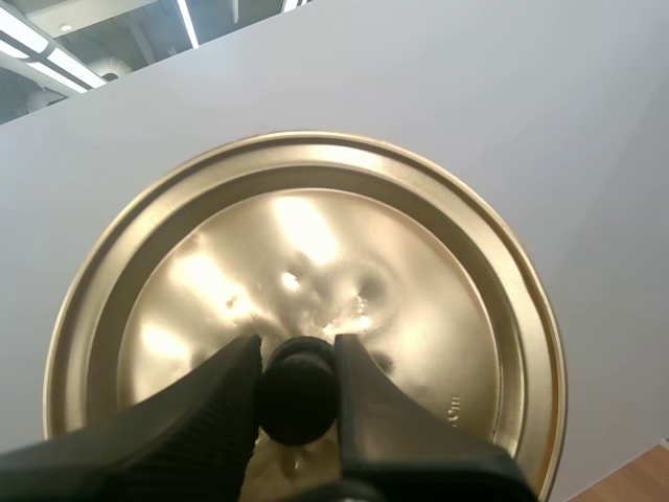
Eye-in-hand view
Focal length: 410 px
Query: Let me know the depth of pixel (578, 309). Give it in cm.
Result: 56.9 cm.
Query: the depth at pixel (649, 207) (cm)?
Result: 57.0 cm.
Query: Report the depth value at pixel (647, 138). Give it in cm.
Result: 55.2 cm.
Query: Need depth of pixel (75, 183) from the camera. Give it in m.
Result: 0.408 m.
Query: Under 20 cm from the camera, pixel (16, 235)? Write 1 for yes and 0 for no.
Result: 0
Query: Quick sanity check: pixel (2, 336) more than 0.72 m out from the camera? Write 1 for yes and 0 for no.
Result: 0
